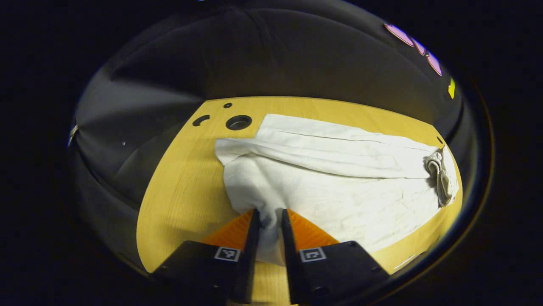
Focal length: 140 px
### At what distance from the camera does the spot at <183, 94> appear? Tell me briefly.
The camera depth at the spot at <183, 94> is 29.5 centimetres.

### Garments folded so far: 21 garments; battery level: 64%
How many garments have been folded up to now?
21 garments

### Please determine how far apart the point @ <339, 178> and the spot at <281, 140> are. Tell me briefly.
The point @ <339, 178> and the spot at <281, 140> are 11.7 centimetres apart.

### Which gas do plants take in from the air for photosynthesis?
Carbon dioxide

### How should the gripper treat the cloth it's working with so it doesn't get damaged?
Pinch it gently and avoid yanking.

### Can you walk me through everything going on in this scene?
A pale, wrinkled piece of fabric is spread over a light wood-coloured tabletop, with one end bunched up on the right. A gripper with black and orange fingers reaches in from the bottom and meets the edge of the cloth. Dark material surrounds the table, and a few round pinkish shapes show at the upper right.

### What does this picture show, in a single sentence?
A black and orange gripper is at the edge of a crumpled whitish cloth lying on a wooden-looking table with dark surroundings.

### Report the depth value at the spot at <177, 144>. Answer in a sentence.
The camera sees the spot at <177, 144> at a depth of 23.7 centimetres.

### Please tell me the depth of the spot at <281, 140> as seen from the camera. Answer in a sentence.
The spot at <281, 140> lies at roughly 22.7 centimetres from the camera.

